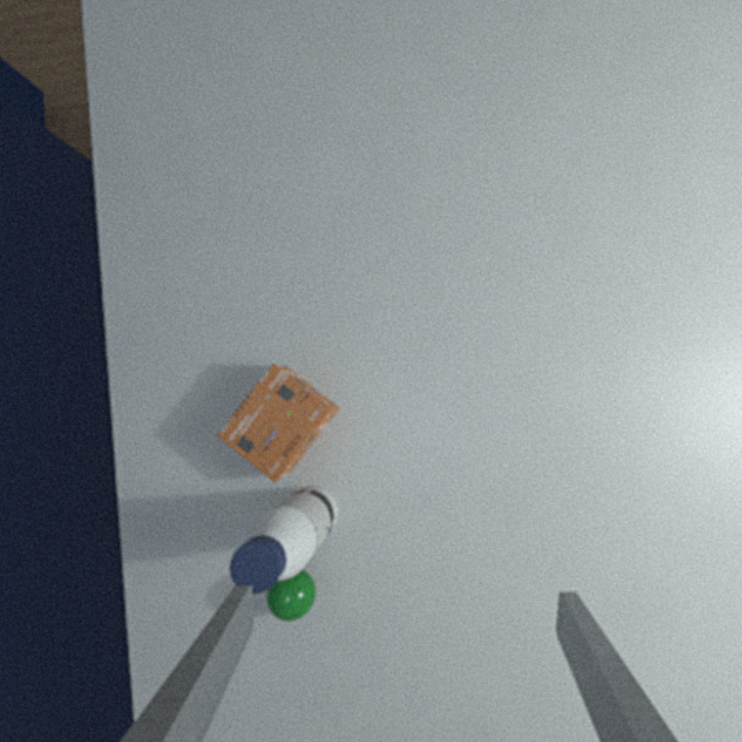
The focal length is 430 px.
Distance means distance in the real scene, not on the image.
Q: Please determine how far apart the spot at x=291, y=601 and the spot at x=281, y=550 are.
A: 10.5 cm
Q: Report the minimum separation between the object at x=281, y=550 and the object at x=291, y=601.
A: 2.0 cm
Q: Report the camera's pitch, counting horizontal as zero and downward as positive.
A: 81°
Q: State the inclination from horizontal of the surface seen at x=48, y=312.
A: 90°
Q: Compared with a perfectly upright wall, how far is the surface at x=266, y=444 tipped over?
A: 90°
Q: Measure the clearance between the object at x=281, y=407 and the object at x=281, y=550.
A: 1.5 cm
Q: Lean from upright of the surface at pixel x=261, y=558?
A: 90°
